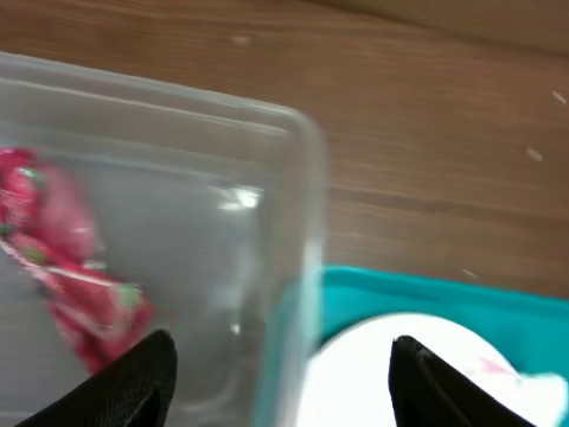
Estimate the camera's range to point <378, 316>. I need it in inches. 11.0 inches
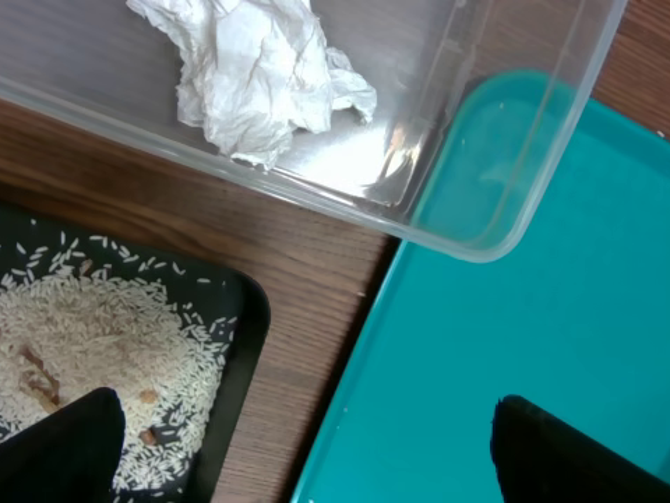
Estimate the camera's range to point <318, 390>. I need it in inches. 11.4 inches
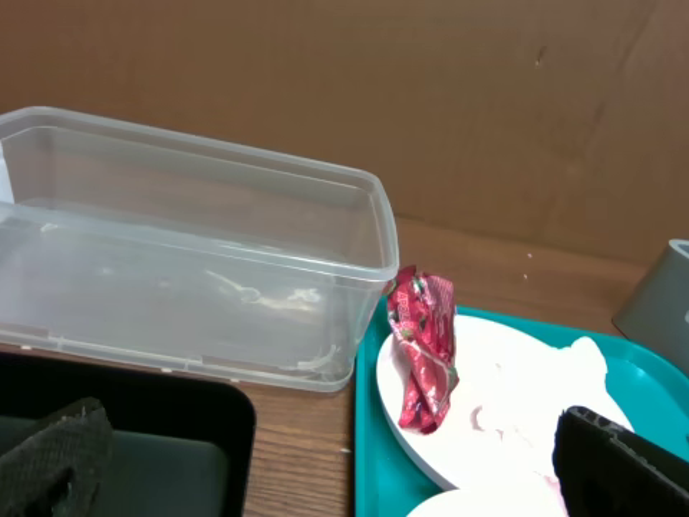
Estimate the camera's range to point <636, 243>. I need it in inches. 25.9 inches
